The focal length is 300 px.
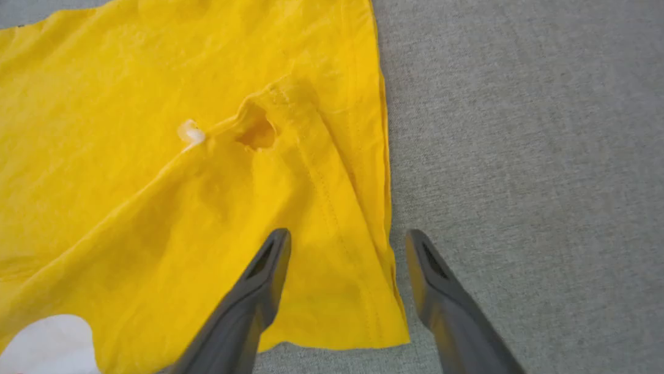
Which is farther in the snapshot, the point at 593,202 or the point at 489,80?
the point at 489,80

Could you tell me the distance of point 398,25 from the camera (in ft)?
0.557

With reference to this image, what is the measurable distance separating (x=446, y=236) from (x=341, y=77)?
3.80 inches

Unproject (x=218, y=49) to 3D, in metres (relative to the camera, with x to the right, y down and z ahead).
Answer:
(-0.064, -0.078, 0.176)

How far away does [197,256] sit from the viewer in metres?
0.145

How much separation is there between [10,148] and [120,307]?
0.126 metres

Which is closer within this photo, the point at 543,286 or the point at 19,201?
the point at 543,286

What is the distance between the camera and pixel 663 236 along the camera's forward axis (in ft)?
0.411

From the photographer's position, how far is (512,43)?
158 millimetres

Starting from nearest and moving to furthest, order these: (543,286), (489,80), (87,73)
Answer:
(543,286)
(489,80)
(87,73)

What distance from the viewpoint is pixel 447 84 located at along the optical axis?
155 mm

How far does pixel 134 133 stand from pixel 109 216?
5.1cm

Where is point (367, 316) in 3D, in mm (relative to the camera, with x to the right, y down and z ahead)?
(16, 57, 130)

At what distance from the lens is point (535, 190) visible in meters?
0.137

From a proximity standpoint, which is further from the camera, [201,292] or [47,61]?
[47,61]

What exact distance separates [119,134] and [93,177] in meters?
0.027

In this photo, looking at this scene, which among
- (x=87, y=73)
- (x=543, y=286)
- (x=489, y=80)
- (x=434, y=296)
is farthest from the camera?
(x=87, y=73)

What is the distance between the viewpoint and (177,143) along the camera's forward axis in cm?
16.3

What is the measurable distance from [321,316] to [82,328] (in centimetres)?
11.4

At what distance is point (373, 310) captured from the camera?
129 mm

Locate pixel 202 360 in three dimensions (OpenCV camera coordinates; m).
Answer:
(-0.026, 0.035, 0.061)

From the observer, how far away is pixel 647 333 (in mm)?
120

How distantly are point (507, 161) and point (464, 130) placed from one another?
0.025 metres
